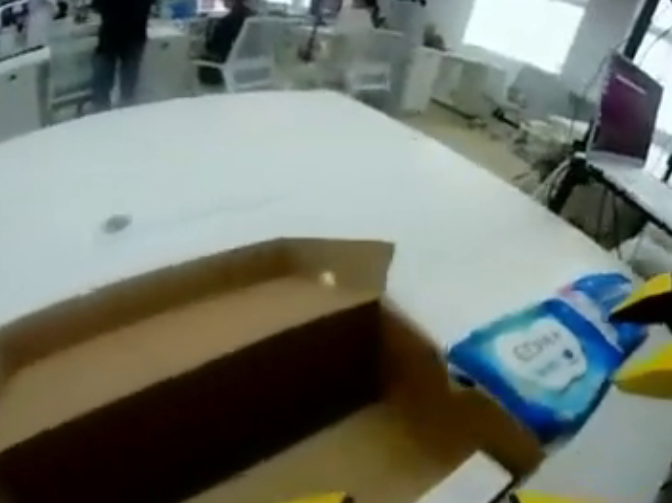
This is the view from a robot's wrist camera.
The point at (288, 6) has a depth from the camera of four thousand eight hundred twenty-six millimetres.
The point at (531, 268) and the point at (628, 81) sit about five hundred fifty-two millimetres from each other.
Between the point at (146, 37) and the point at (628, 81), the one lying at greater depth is the point at (146, 37).
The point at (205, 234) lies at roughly four hundred sixty-nine millimetres from the camera.
